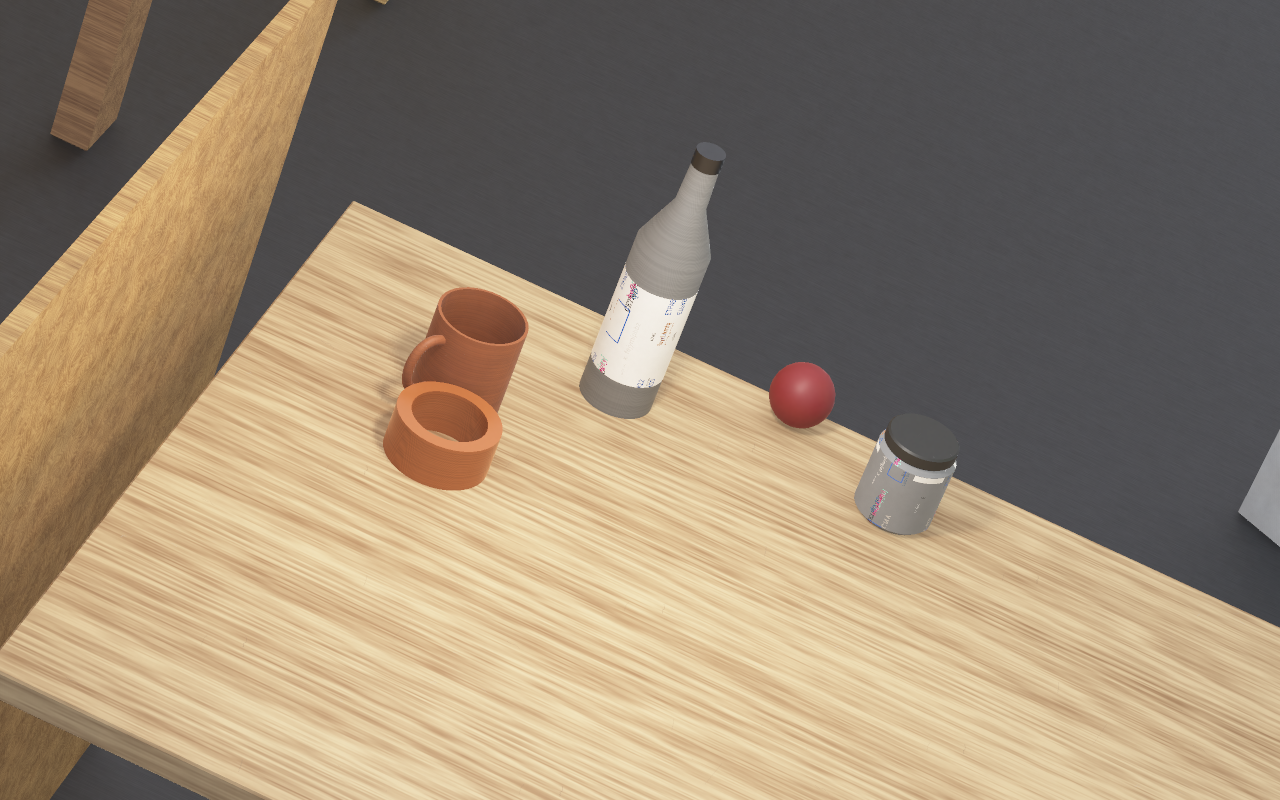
(1) Find the distance between the mug at (470, 344) and the camera. Give it in feet.
Solution: roughly 13.8 ft
(2) Checking: how far is the bottle at (653, 297) from my camera right now? Give it in feet.
Solution: roughly 14.1 ft
(3) depth of the jar at (907, 474)
Give it in feet.
Solution: roughly 14.2 ft
(4) Is the surface at (435, 204) nearer the camera than the surface at (341, 304) is?
Solution: no
